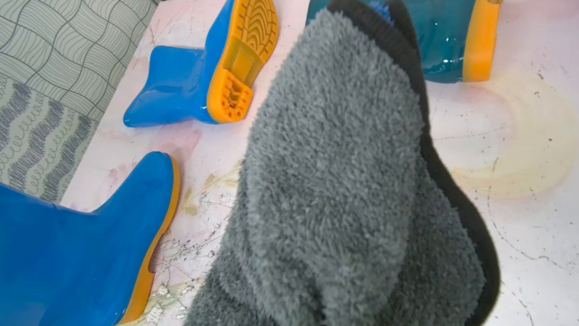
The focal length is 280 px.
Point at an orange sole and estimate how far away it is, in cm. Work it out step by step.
Pixel: (252, 38)
Opposite edges: (224, 47), (267, 60)
Apparent size = sqrt((267 - 224)^2 + (60 - 47)^2) = 45 px
Actual size ≈ 7.2 cm
Depth = focal length * actual size / apparent size = 280 * 7.2 / 45 = 44.8 cm
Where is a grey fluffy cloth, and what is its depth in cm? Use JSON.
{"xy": [347, 261], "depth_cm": 7.5}
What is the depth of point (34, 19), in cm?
53.4
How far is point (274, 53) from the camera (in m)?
0.50
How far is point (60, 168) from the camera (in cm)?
60.8
